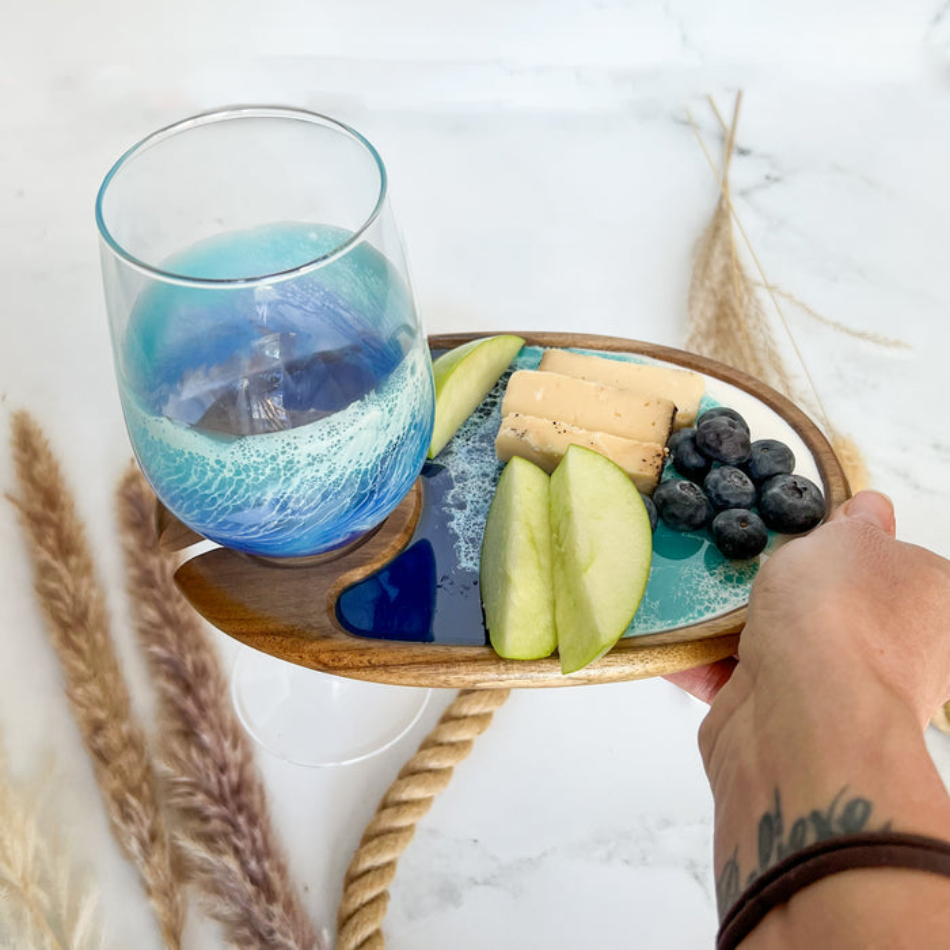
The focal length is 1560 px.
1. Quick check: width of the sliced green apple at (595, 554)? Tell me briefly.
Somewhere near 2.6 centimetres.
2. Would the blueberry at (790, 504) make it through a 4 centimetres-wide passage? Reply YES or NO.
YES.
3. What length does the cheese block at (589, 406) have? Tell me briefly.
I'd guess 5.0 centimetres.
